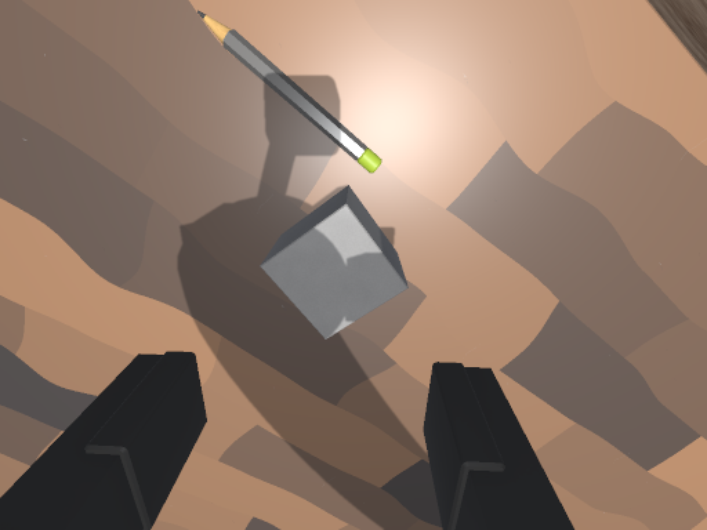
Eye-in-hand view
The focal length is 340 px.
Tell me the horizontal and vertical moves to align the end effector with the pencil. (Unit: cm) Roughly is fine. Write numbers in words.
Two centimetres left and eight centimetres up.
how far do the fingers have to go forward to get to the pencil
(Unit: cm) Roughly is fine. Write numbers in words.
Thirteen centimetres.
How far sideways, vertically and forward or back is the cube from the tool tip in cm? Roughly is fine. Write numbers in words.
Zero centimetres right, zero centimetres up and eight centimetres forward.
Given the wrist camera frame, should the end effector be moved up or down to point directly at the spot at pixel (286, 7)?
Up.
